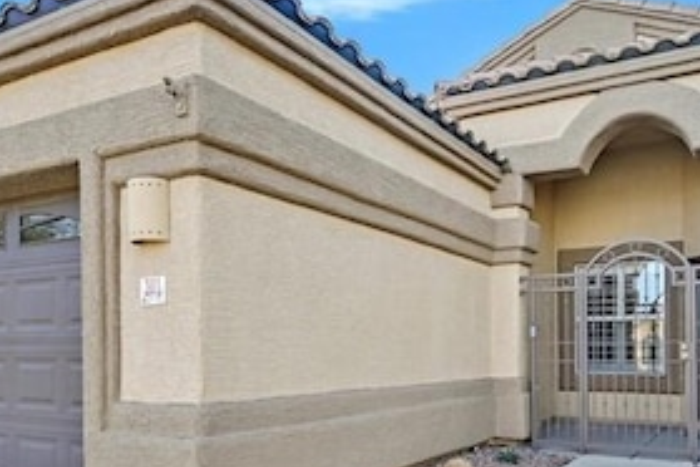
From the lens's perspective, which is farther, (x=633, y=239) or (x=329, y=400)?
(x=633, y=239)

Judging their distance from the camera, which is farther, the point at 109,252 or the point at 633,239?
the point at 633,239

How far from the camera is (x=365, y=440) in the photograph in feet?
22.5

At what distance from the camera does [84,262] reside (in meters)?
6.00

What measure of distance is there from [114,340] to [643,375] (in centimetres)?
744

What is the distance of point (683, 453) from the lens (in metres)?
8.31

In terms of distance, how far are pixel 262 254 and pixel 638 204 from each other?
7.25m

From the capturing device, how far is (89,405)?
228 inches

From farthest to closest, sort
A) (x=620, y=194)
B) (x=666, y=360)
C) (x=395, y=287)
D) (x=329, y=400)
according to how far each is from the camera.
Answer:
1. (x=620, y=194)
2. (x=666, y=360)
3. (x=395, y=287)
4. (x=329, y=400)

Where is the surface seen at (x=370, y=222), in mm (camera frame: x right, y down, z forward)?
(242, -77, 7331)

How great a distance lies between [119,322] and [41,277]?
4.78 ft

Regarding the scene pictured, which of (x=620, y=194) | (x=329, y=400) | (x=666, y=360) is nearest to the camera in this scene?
(x=329, y=400)

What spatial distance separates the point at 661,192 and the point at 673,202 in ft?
0.86

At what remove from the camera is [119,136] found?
5937mm

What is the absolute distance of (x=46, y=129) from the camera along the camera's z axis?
6489mm

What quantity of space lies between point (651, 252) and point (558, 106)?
2.50 meters

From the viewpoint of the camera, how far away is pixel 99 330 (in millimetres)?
5834

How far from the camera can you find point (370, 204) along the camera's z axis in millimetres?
7333

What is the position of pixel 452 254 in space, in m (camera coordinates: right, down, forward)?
(1.36, 0.31, 9.04)

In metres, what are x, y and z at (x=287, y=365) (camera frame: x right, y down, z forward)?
(-0.52, 1.16, 6.10)

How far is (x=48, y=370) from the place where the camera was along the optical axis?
6.69m

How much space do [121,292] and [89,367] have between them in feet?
2.17

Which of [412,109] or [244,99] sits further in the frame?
[412,109]
